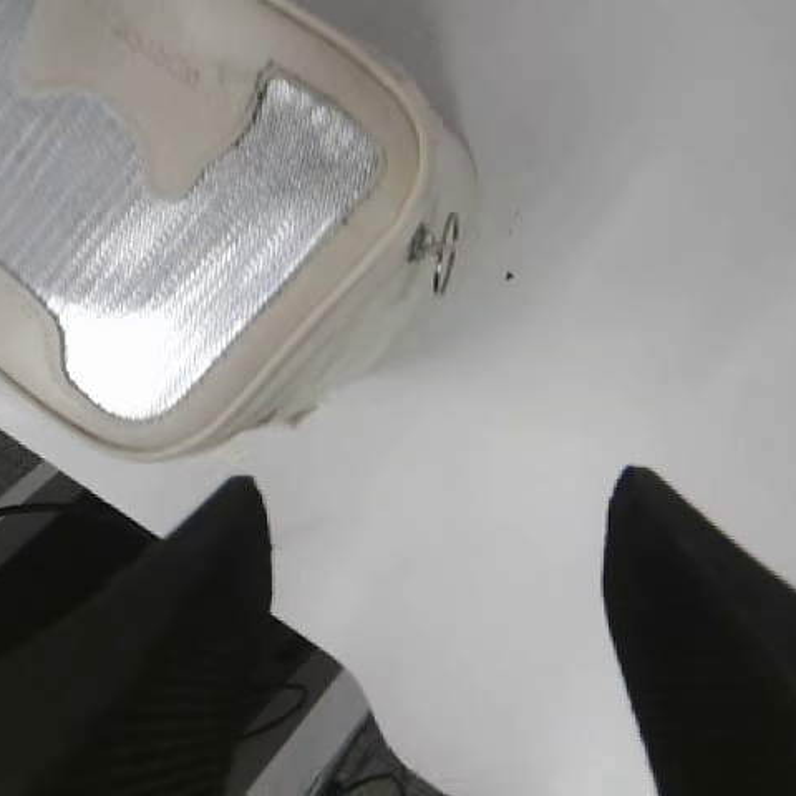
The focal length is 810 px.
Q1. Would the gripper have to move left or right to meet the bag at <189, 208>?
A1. Left for the bag at <189, 208>.

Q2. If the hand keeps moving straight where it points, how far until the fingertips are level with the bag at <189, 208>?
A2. About 124 millimetres.

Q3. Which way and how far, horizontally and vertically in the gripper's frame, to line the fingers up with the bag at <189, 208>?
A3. The gripper should go 66 millimetres left and 21 millimetres up.

